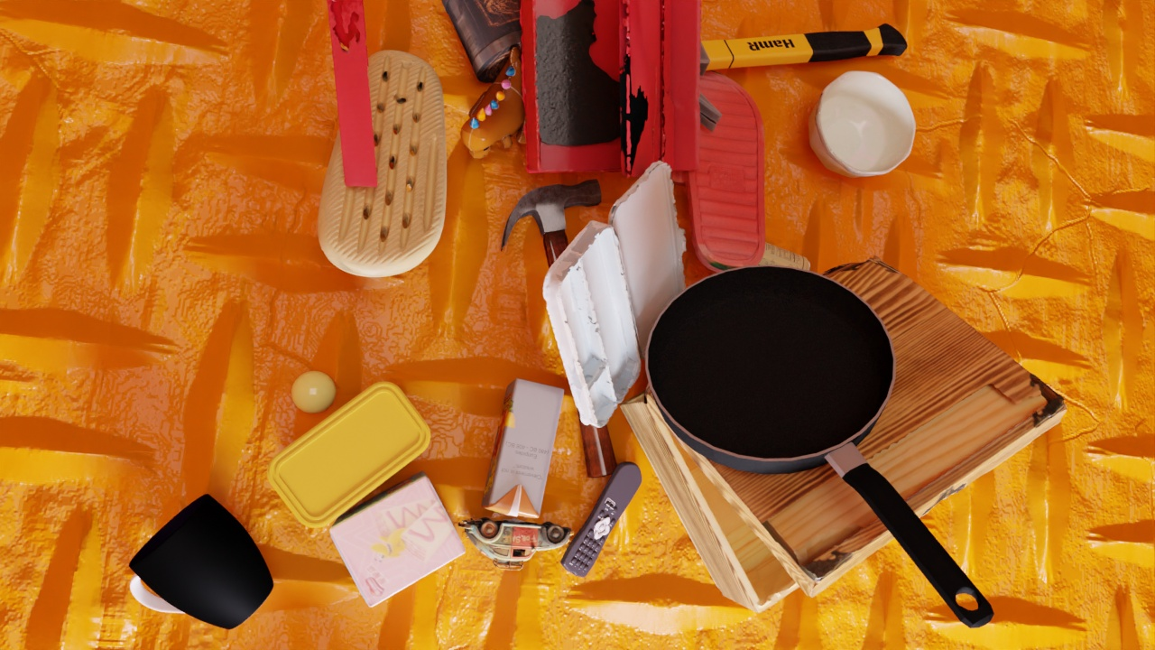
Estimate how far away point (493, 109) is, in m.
0.780
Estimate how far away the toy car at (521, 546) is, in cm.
79.5
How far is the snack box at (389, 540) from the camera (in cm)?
75.2
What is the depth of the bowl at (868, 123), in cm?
91.8
